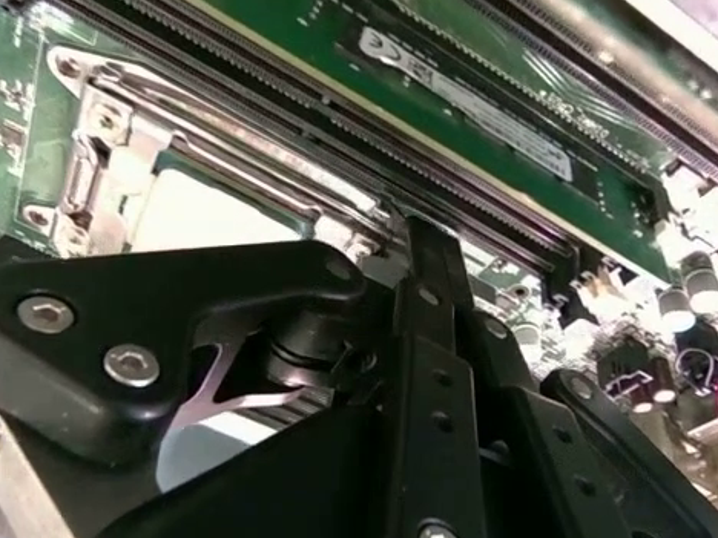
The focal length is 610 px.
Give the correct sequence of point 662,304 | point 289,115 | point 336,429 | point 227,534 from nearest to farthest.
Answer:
point 227,534 → point 336,429 → point 289,115 → point 662,304

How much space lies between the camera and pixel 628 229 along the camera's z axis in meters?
0.119

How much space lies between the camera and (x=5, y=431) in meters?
0.070

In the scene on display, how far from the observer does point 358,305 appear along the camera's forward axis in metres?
0.112

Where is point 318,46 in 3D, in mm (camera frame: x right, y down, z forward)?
(-7, -36, 100)

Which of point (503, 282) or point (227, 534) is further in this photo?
point (503, 282)

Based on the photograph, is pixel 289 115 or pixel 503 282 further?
pixel 503 282

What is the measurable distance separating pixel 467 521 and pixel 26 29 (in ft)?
0.452

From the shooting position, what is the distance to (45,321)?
7.3cm

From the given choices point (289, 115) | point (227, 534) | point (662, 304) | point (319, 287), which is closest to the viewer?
point (227, 534)

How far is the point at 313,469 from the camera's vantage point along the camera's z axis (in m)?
0.073

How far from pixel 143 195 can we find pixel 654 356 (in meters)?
0.150

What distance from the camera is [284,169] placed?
15.1 centimetres

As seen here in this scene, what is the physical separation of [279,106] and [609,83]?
0.224 feet

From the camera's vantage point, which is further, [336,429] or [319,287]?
[319,287]

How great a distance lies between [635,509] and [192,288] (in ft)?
0.254

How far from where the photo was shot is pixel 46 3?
127 millimetres

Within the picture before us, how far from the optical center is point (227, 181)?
0.152 m

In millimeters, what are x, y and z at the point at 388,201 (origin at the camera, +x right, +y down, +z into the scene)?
(7, -16, 149)

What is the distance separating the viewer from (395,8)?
11.9cm

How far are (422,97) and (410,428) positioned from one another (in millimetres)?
59

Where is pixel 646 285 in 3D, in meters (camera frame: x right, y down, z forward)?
(0.065, 0.004, 0.134)
